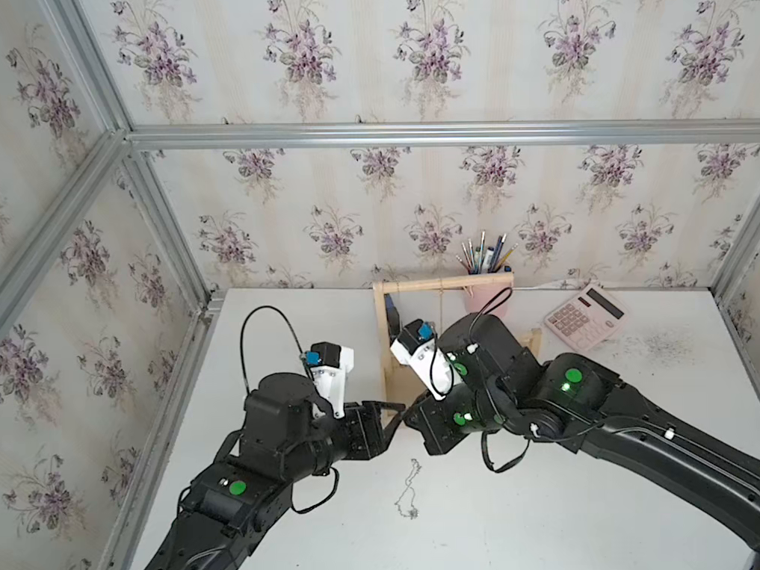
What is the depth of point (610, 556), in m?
0.864
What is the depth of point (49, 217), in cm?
77.4
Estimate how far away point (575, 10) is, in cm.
85.1
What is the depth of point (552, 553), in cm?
86.2
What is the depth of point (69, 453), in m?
0.828
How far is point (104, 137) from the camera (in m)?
0.909
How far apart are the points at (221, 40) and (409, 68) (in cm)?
29.7
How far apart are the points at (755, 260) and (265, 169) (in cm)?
102.2
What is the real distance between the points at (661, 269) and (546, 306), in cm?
28.8
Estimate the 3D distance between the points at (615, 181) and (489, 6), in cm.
41.2
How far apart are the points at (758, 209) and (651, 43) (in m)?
0.421
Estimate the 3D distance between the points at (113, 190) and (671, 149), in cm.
101.8
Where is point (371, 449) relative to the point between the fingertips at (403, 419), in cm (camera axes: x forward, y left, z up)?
-6.7, 3.3, -2.6
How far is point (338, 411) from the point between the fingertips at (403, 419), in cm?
8.7
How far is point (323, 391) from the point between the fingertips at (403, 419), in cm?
11.0
